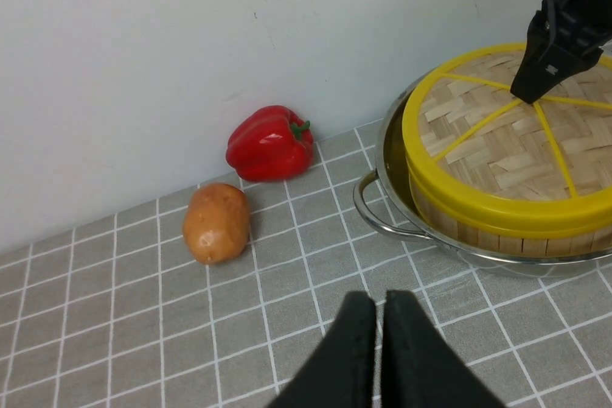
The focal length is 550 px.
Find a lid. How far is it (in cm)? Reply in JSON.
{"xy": [544, 168], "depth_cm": 44.2}
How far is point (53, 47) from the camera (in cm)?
47.8
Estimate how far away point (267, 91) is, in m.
0.58
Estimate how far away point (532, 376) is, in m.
0.42
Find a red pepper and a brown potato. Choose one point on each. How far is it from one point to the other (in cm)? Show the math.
Red pepper: pixel (271, 140), depth ≈ 55.6 cm
Brown potato: pixel (216, 221), depth ≈ 51.1 cm
Gap in the image plane ≈ 9.0 cm
Depth gap = 55.6 - 51.1 = 4.5 cm
Distance = sqrt(gap in the image plane^2 + depth gap^2) = sqrt(9.0^2 + 4.5^2) = 10.1 cm
